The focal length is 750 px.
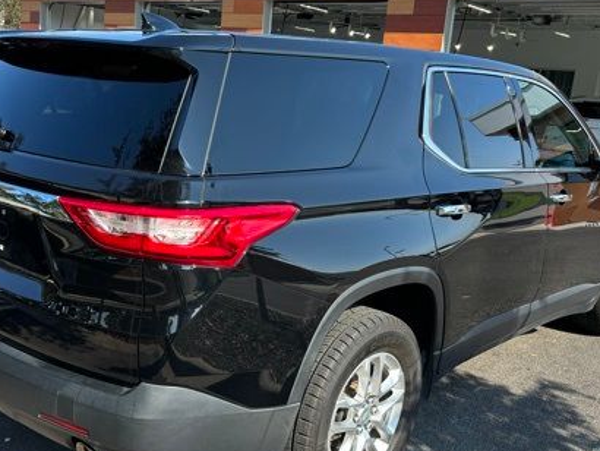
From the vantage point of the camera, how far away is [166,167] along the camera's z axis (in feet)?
7.62

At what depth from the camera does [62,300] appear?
2.43m

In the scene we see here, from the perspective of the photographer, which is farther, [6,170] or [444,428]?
[444,428]

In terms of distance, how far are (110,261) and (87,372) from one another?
0.41m

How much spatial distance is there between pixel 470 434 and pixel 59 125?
8.30 ft

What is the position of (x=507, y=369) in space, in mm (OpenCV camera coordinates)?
(1294, 904, 4742)

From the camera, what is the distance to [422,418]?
155 inches

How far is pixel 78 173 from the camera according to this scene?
240 centimetres

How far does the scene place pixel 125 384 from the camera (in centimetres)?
236

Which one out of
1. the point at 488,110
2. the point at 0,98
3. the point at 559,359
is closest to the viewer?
the point at 0,98

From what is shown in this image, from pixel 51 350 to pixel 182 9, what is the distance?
19.5m

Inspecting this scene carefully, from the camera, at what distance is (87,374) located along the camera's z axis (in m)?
2.43

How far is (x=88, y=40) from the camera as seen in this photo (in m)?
2.67

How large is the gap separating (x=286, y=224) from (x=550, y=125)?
2507mm

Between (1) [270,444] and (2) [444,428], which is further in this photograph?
(2) [444,428]

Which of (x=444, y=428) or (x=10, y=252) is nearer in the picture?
(x=10, y=252)

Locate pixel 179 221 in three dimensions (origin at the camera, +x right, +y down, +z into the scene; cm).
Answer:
(-37, -1, 229)

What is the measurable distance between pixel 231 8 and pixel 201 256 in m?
16.0

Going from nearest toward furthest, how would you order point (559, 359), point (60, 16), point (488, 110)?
point (488, 110), point (559, 359), point (60, 16)

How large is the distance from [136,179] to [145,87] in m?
0.38

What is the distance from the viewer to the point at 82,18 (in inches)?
923

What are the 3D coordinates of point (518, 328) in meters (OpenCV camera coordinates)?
(1.18, 0.56, 4.11)

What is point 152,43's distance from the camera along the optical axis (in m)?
2.49
